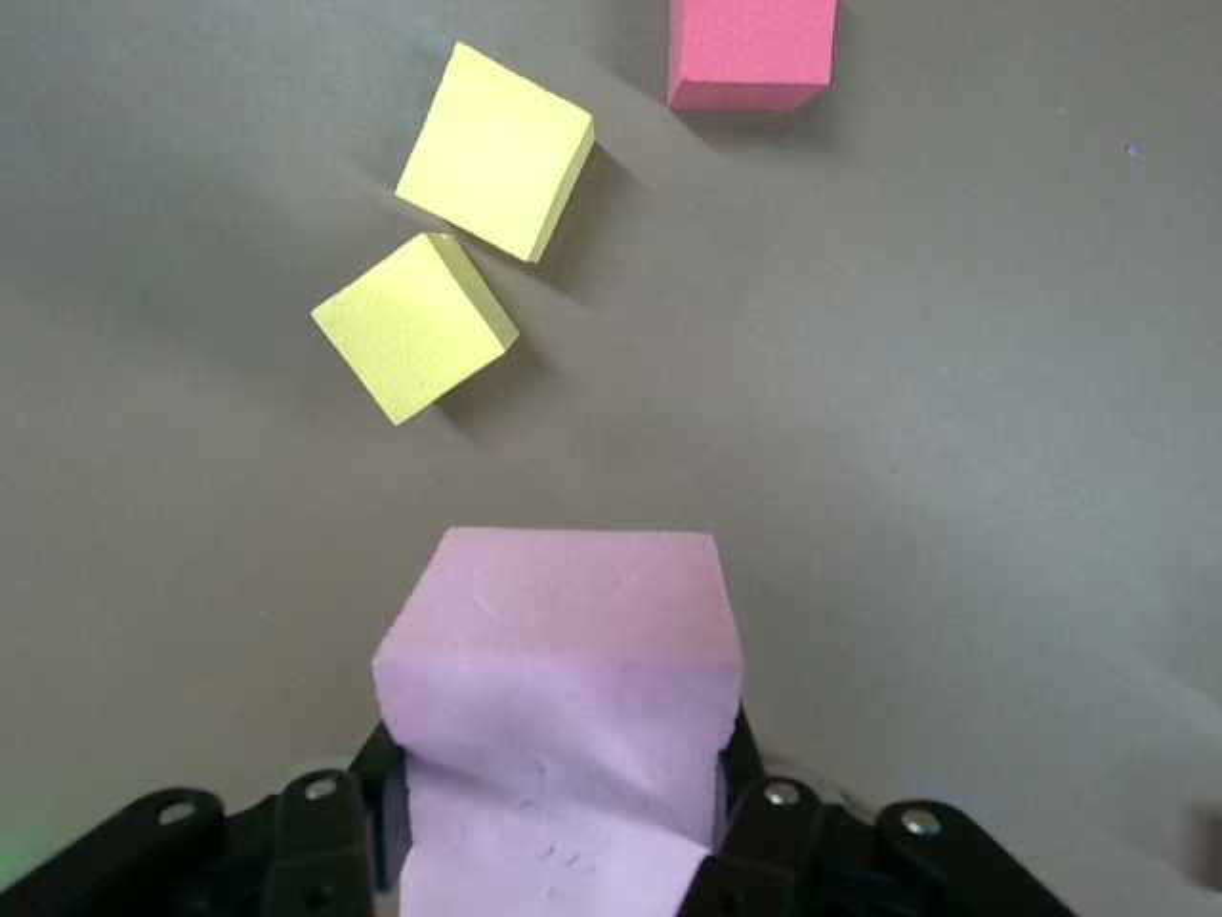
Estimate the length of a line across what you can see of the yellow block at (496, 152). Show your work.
Real size ≈ 6.3 cm
Edges: (460, 226), (532, 82)
Apparent size = √((532 - 460)² + (226 - 82)²) = 161 px
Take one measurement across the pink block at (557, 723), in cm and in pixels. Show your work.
Real size ≈ 5.9 cm
Edges: (386, 723), (732, 723)
Apparent size = 732 - 386 = 346 px
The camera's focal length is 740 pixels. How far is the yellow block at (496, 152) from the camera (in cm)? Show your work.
Depth = focal length × real size / apparent size = 740 × 6.3 / 161 = 29.0 cm
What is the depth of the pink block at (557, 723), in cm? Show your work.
Depth = focal length × real size / apparent size = 740 × 5.9 / 346 = 12.6 cm
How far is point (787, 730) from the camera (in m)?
0.44
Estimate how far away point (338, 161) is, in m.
0.35
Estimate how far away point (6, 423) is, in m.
0.39
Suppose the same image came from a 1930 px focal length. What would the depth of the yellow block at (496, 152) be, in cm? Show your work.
Depth = focal length × real size / apparent size = 1930 × 6.3 / 161 = 75.5 cm
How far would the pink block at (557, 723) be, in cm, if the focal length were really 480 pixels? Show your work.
Depth = focal length × real size / apparent size = 480 × 5.9 / 346 = 8.2 cm
